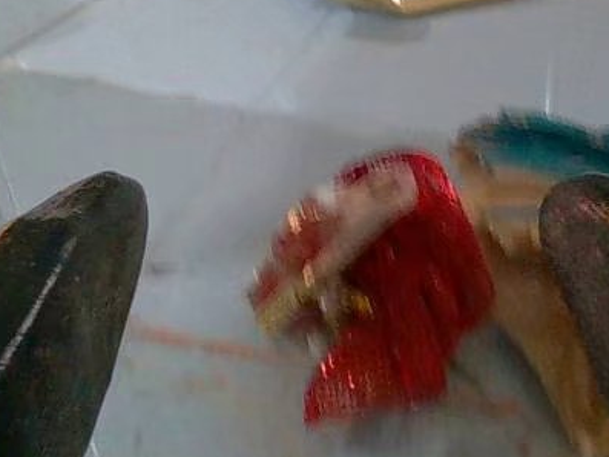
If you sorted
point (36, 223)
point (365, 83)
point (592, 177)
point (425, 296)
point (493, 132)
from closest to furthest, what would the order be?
point (36, 223), point (592, 177), point (425, 296), point (493, 132), point (365, 83)

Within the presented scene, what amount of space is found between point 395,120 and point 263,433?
14.1cm

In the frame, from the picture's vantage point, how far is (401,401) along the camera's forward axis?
0.423 feet

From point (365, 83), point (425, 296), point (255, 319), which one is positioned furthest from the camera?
point (365, 83)

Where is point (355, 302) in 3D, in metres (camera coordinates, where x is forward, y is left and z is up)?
(0.139, -0.011, -0.016)

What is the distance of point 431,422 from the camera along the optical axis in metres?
0.14

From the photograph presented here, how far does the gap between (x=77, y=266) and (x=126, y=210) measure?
0.070 ft

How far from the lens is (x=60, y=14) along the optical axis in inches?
11.31

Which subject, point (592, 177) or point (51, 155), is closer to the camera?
point (592, 177)

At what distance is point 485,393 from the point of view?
147 mm

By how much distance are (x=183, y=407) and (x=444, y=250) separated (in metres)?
0.07

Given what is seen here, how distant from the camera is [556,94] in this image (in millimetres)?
266

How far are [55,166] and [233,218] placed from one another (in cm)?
6.4

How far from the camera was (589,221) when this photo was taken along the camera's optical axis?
89 millimetres

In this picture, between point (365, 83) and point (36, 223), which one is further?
point (365, 83)

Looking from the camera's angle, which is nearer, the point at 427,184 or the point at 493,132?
the point at 427,184

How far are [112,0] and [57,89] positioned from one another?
89mm

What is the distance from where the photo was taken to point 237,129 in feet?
0.74

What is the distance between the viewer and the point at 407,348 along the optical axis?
0.13 metres

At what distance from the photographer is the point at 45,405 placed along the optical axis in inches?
2.63

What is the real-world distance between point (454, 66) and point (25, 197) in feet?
0.62

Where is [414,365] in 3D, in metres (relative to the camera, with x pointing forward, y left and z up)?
(0.131, -0.022, -0.028)

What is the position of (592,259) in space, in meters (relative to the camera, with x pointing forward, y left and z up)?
(0.089, -0.041, -0.004)
